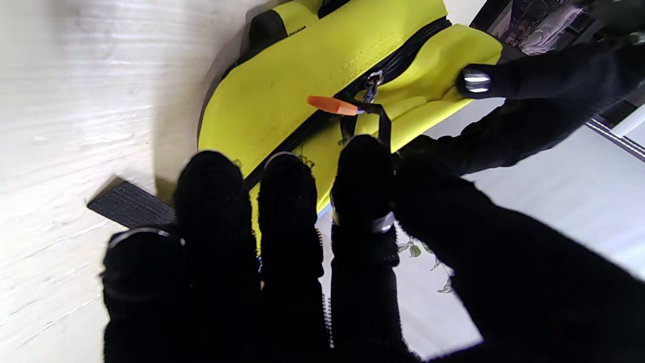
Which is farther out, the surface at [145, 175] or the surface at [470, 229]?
the surface at [145, 175]
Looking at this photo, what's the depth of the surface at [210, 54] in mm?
146 mm
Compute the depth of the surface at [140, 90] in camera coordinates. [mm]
129 mm
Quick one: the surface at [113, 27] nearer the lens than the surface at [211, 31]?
yep
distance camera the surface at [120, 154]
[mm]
142 mm
